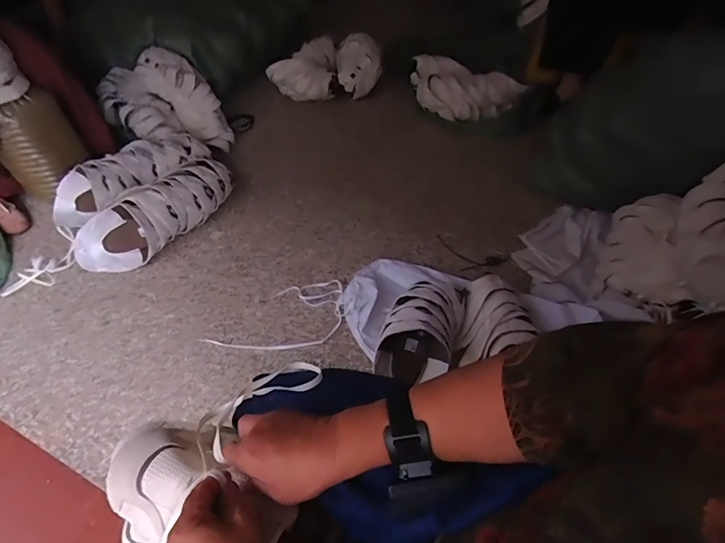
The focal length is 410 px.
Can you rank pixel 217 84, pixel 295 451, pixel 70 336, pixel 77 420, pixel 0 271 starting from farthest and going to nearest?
pixel 217 84 > pixel 0 271 > pixel 70 336 > pixel 77 420 > pixel 295 451

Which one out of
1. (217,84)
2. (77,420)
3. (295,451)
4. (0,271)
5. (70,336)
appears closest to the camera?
(295,451)

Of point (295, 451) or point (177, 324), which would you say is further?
point (177, 324)

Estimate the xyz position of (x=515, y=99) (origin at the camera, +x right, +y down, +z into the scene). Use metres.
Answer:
(0.501, -0.565, 1.328)

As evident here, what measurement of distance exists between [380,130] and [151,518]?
1.277 metres

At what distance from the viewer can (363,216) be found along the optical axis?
123.2 cm

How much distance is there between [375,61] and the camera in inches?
60.24

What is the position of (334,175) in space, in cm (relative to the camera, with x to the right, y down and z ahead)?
(-9.4, -32.9, 139.1)

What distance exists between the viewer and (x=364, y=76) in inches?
57.83

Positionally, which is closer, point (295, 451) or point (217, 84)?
point (295, 451)

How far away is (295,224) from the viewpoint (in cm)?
119.3

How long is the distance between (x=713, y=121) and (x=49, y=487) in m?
1.425

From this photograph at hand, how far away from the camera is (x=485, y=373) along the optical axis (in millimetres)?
332

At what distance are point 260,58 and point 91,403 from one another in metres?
1.372

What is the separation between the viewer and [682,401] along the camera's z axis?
19.9 cm

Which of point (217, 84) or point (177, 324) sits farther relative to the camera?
point (217, 84)

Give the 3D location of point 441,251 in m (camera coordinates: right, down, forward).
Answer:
(0.216, -0.055, 1.101)

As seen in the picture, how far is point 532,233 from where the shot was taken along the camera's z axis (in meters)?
1.100

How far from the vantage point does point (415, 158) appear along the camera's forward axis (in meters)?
1.289

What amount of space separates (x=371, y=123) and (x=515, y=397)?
1290 mm

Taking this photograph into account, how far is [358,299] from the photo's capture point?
38.75 inches

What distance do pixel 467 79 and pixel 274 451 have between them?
4.474ft

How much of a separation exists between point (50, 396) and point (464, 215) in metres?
1.124
